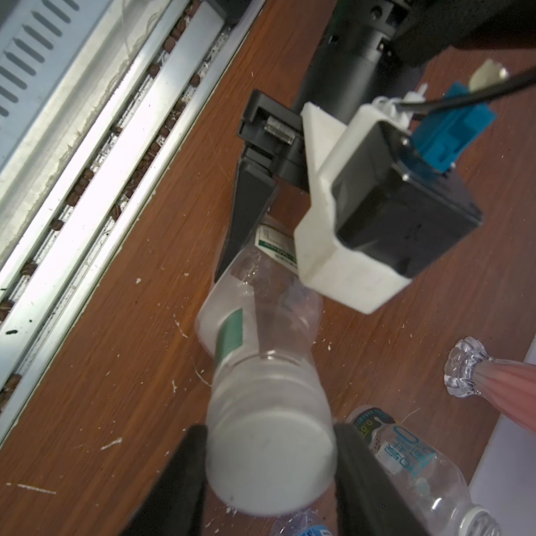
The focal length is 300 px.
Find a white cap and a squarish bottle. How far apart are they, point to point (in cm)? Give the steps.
White cap: at (271, 436), depth ~ 8.2 cm
Squarish bottle: at (426, 477), depth ~ 30.2 cm
Gap across the image ~ 22.5 cm
Depth gap = 30.2 - 8.2 = 22.0 cm
Total distance = sqrt(gap across the image**2 + depth gap**2) = sqrt(22.5**2 + 22.0**2) = 31.5 cm
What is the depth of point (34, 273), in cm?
23.3
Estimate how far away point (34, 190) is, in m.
0.226
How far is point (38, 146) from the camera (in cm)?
22.3
